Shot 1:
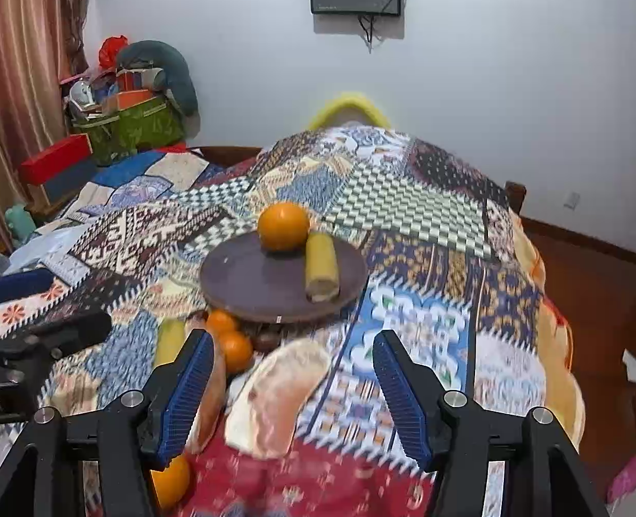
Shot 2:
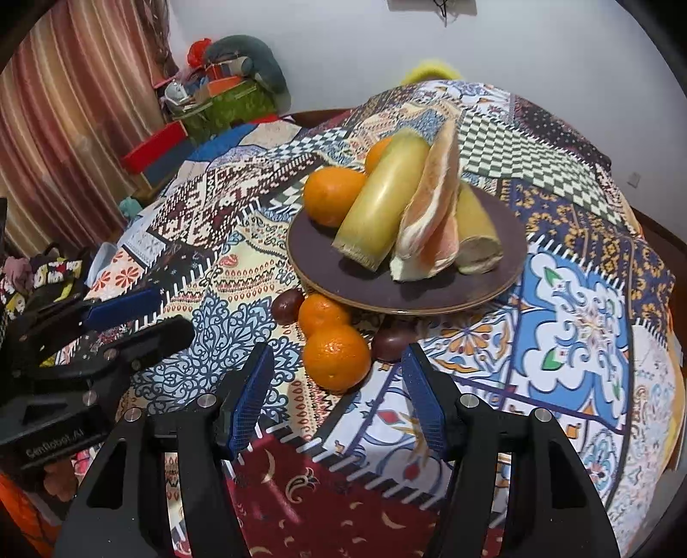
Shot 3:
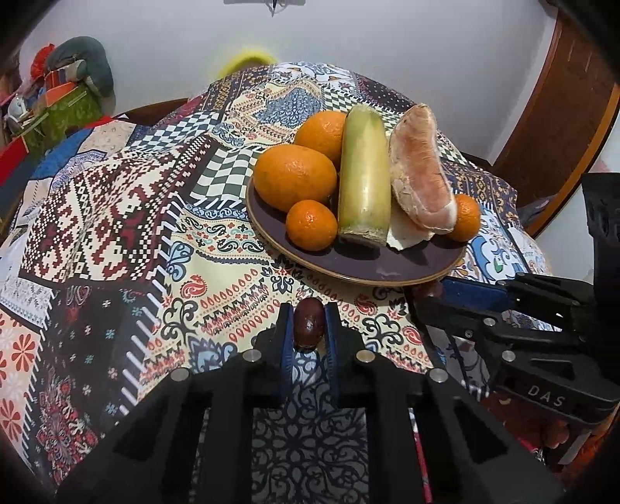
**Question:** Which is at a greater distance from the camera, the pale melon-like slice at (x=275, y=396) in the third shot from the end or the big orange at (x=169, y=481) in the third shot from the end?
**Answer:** the pale melon-like slice

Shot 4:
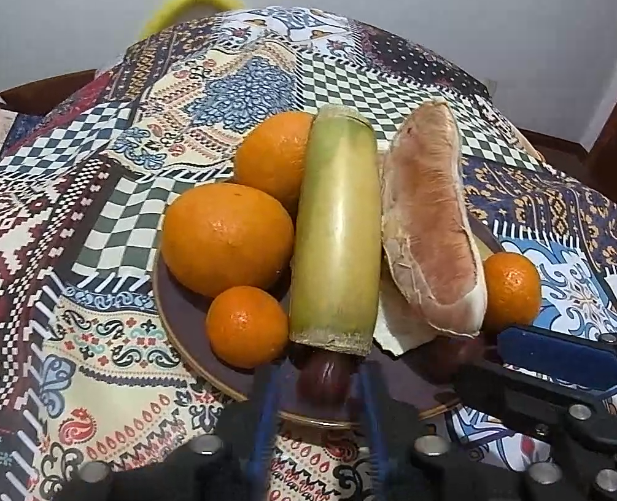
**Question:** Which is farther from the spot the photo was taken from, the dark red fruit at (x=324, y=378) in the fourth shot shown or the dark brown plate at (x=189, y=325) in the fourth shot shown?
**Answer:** the dark brown plate

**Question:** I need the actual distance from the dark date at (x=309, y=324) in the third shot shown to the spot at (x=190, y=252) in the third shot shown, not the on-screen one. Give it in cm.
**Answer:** 8.6 cm

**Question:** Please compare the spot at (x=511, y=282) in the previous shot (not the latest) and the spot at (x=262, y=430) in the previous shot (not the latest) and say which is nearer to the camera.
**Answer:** the spot at (x=262, y=430) in the previous shot (not the latest)

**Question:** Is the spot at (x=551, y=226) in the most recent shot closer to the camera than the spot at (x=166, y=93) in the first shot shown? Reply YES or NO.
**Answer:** YES

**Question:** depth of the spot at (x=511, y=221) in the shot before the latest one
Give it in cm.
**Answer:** 26.3 cm

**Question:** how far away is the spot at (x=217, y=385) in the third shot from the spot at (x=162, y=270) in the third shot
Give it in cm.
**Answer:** 9.6 cm

